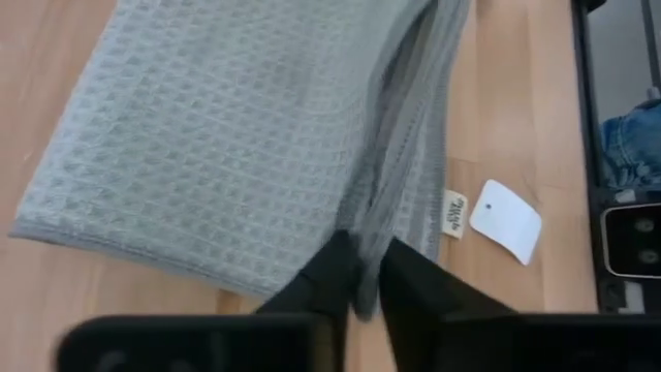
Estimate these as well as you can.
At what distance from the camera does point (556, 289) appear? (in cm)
The z-distance from the camera to point (556, 289) is 20.4 centimetres.
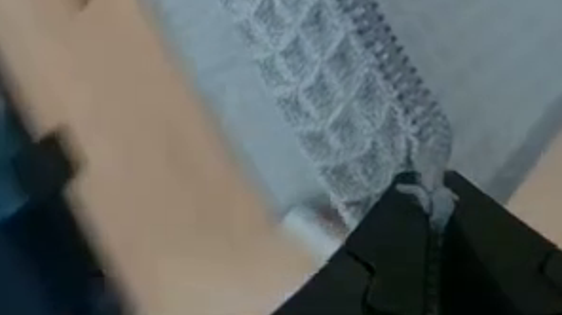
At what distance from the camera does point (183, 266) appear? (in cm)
The z-distance from the camera to point (183, 266) is 30.1 centimetres.
